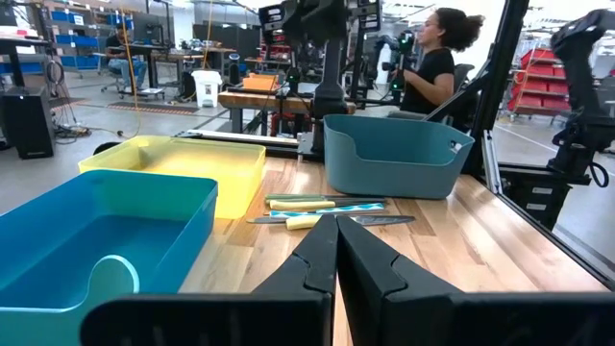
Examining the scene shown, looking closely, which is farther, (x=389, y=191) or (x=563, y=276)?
(x=389, y=191)

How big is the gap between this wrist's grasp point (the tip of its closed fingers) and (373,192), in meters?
0.490

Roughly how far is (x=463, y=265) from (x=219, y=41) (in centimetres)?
503.9

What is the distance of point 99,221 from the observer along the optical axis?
43.4 centimetres

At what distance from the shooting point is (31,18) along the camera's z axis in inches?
138.43

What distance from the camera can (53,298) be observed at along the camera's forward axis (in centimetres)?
30.4

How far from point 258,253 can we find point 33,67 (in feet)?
15.478

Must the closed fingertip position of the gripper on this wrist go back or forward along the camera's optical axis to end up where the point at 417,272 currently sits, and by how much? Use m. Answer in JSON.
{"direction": "back", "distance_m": 0.044}

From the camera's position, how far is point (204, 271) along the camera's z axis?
1.184 feet

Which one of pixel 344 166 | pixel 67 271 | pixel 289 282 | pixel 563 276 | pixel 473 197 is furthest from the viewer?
pixel 473 197

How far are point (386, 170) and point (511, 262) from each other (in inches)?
9.20

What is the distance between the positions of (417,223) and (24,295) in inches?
19.77

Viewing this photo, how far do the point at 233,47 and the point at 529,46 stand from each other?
452.8 cm

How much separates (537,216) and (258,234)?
0.718 metres

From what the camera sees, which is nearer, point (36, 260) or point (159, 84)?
point (36, 260)

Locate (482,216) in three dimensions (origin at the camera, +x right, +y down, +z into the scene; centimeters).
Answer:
(30.9, 7.4, 55.1)

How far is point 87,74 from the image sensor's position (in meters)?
5.214

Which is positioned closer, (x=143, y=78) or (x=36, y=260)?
(x=36, y=260)

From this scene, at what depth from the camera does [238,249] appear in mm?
407

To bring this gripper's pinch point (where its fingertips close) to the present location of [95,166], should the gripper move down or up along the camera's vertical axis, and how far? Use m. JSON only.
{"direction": "up", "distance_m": 0.032}

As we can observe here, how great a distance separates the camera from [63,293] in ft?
1.017

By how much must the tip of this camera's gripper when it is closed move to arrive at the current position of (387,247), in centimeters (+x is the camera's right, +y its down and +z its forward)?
(1.0, -0.1, -3.1)

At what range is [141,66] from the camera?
193.42 inches

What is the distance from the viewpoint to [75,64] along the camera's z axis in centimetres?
505.9

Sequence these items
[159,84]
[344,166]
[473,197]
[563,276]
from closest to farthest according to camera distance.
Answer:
1. [563,276]
2. [344,166]
3. [473,197]
4. [159,84]

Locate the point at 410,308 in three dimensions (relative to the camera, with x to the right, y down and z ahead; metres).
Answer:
(0.016, 0.021, 0.048)

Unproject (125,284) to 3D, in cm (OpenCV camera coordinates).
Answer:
(-11.7, 7.0, 19.7)
